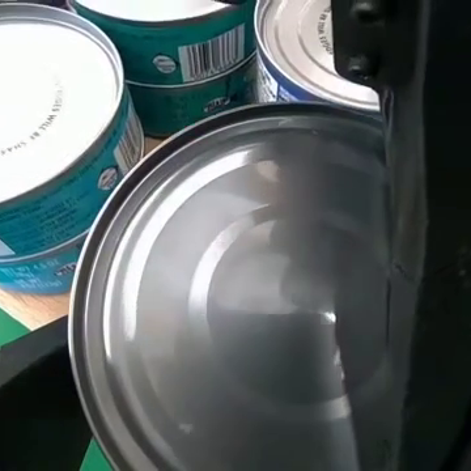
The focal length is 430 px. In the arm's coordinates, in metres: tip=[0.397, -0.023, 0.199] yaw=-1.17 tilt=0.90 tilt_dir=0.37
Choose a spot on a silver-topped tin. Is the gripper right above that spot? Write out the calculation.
Silver-topped tin: pixel (234, 259)
Going straight down, the gripper lands at: (290, 313)
Gap right in the picture ≈ -0.014 m
Gap up in the picture ≈ 0.003 m
Picture right, in the arm's axes = (cos(yaw), sin(yaw)) = (cos(-1.17), sin(-1.17)) = (0.390, -0.921)
Picture up, in the arm's axes = (-sin(yaw), cos(yaw)) = (0.921, 0.390)
Move = gap right × picture right + gap up × picture up = -0.014 × (0.390, -0.921) + 0.003 × (0.921, 0.390) = (-0.003, 0.014) m
Target = tip + move = (0.397, -0.023) + (-0.003, 0.014) = (0.394, -0.009) m
Length of the move = √((-0.003)² + 0.014²) = 0.014 m
Lined up (within 0.02 m)? 0.014 < 0.02, so yes
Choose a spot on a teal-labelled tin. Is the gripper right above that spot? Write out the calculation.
Teal-labelled tin: pixel (39, 274)
Going straight down, the gripper lands at: (290, 313)
Gap right in the picture ≈ -0.082 m
Gap up in the picture ≈ 0.025 m
Picture right, in the arm's axes = (cos(yaw), sin(yaw)) = (cos(-1.17), sin(-1.17)) = (0.390, -0.921)
Picture up, in the arm's axes = (-sin(yaw), cos(yaw)) = (0.921, 0.390)
Move = gap right × picture right + gap up × picture up = -0.082 × (0.390, -0.921) + 0.025 × (0.921, 0.390) = (-0.009, 0.085) m
Target = tip + move = (0.397, -0.023) + (-0.009, 0.085) = (0.388, 0.062) m
Length of the move = √((-0.009)² + 0.085²) = 0.085 m
Lined up (within 0.02 m)? 0.085 ≥ 0.02, so no
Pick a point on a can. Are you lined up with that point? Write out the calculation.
Can: pixel (1, 111)
Going straight down, the gripper lands at: (290, 313)
Gap right in the picture ≈ -0.086 m
Gap up in the picture ≈ 0.058 m
Picture right, in the arm's axes = (cos(yaw), sin(yaw)) = (cos(-1.17), sin(-1.17)) = (0.390, -0.921)
Picture up, in the arm's axes = (-sin(yaw), cos(yaw)) = (0.921, 0.390)
Move = gap right × picture right + gap up × picture up = -0.086 × (0.390, -0.921) + 0.058 × (0.921, 0.390) = (0.020, 0.102) m
Target = tip + move = (0.397, -0.023) + (0.020, 0.102) = (0.417, 0.079) m
Length of the move = √(0.020² + 0.102²) = 0.104 m
Lined up (within 0.02 m)? 0.104 ≥ 0.02, so no
